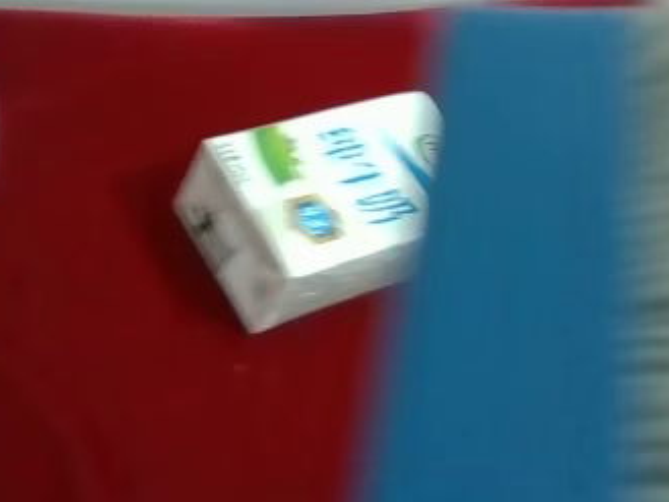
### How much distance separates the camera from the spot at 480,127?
Approximately 0.095 m

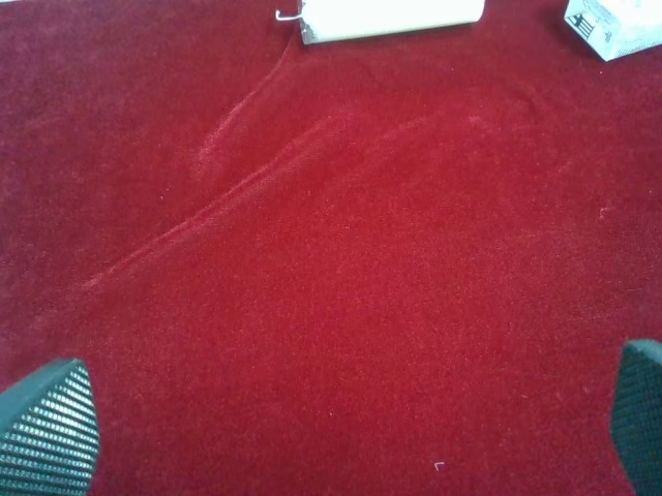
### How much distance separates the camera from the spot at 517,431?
Approximately 0.360 m

